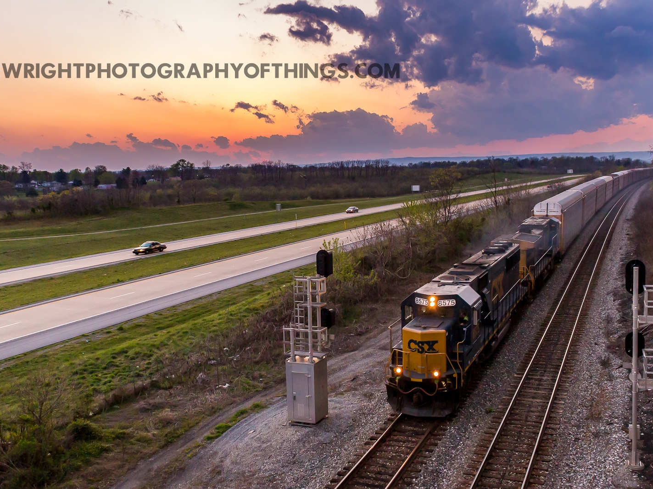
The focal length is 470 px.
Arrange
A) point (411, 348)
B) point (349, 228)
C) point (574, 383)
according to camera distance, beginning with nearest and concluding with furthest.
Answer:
1. point (411, 348)
2. point (574, 383)
3. point (349, 228)

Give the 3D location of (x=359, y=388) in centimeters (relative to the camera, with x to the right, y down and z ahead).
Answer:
(118, 526, 1730)

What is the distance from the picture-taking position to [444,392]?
13.9 meters

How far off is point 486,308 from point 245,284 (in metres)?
22.5

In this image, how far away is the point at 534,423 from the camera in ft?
45.3

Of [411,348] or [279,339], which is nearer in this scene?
[411,348]

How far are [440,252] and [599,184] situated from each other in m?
33.8

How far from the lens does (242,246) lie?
54.8 metres

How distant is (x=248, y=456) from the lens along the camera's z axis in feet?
42.9

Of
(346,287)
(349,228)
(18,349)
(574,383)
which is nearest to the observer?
(574,383)

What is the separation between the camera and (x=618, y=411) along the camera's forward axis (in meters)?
14.2

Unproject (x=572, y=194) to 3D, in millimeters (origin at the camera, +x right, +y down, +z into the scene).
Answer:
(22340, -4529, 43407)

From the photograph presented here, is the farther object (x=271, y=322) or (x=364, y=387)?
(x=271, y=322)

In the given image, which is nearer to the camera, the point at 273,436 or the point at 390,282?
the point at 273,436

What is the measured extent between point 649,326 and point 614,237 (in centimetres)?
2909

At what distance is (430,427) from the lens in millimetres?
13592

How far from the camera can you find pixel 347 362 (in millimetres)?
20812

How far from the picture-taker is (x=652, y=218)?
41.9 meters

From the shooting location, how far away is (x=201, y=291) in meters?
34.5

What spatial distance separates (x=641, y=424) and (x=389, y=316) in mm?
15441

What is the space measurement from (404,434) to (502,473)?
2797mm

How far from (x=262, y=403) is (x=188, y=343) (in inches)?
333

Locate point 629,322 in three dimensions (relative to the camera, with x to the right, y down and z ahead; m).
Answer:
(13.77, 3.55, 21.77)
